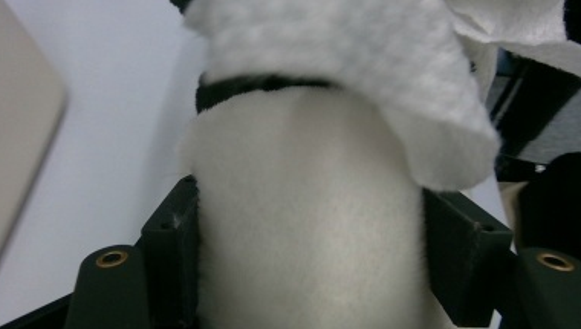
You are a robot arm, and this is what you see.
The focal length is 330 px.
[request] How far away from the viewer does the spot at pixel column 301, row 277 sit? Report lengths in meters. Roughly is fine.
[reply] ~0.08 m
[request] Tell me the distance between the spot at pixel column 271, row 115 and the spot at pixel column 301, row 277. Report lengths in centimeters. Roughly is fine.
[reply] ~4 cm
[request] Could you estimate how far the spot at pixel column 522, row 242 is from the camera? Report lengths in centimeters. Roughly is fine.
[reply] ~33 cm
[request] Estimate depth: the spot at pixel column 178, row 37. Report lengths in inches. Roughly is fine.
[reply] ~11 in
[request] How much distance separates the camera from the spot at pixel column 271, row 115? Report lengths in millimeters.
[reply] ~87 mm
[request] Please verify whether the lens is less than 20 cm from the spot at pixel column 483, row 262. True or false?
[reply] true
